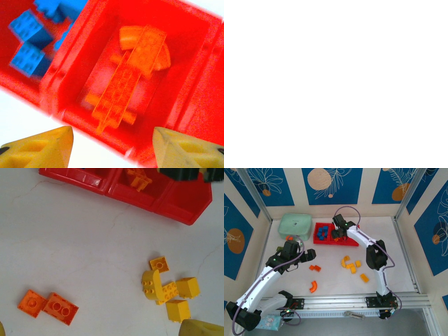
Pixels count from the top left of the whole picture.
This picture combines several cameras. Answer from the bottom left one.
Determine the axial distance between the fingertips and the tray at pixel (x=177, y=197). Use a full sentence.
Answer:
Ignoring sideways offset, the tray at pixel (x=177, y=197) is ahead of the fingertips along the gripper's axis by 38.6 centimeters.
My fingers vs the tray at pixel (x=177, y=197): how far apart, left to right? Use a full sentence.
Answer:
Compared with the fingertips, the tray at pixel (x=177, y=197) sits off to the side by 21.4 centimeters right.
